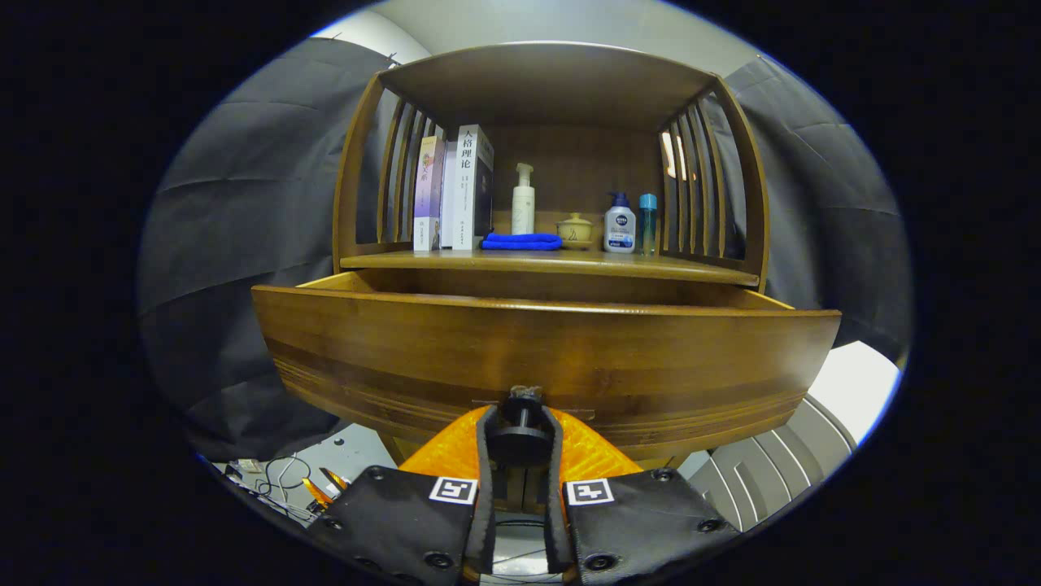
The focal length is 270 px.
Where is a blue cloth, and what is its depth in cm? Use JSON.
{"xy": [497, 241], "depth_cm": 43.0}
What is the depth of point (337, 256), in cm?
28.2
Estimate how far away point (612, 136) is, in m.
0.50
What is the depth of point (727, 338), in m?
0.14
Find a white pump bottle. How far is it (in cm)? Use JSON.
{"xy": [522, 222], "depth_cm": 47.6}
